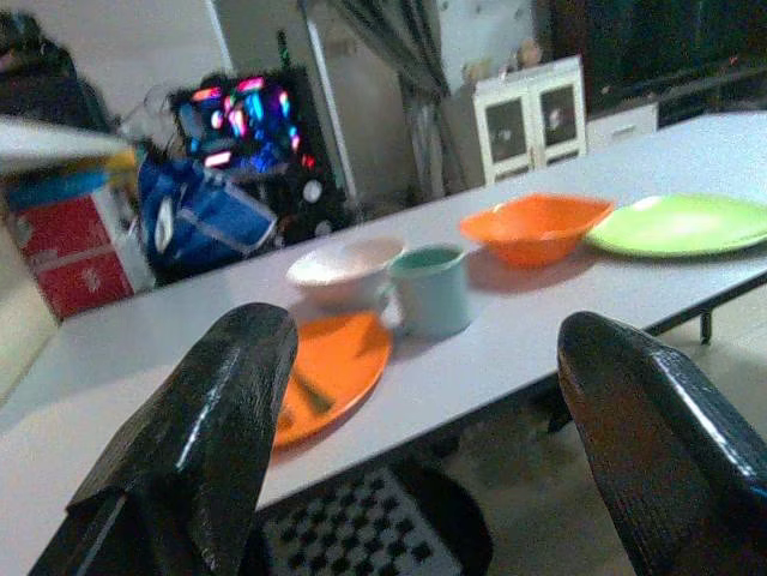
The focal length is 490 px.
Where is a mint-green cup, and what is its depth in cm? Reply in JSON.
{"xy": [429, 281], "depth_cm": 48.2}
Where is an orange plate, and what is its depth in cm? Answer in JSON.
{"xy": [501, 228], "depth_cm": 72.1}
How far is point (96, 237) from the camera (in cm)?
89.8
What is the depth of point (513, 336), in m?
0.481
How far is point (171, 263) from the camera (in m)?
1.007
